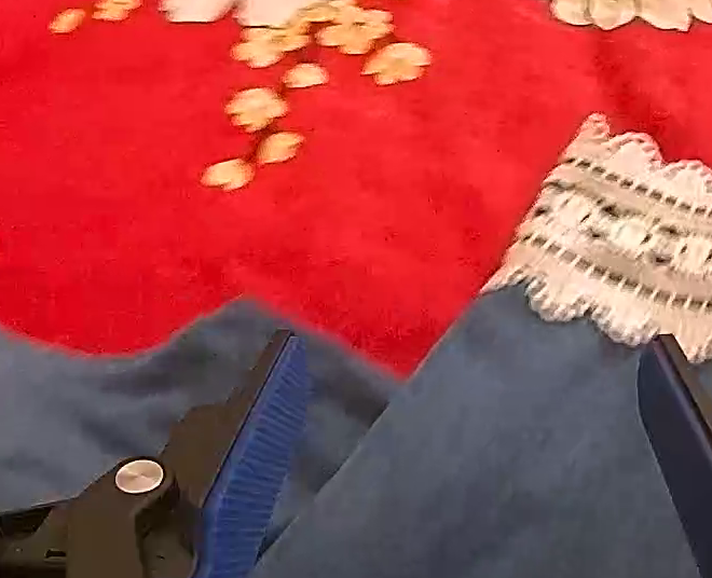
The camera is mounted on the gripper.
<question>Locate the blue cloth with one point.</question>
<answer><480, 551></answer>
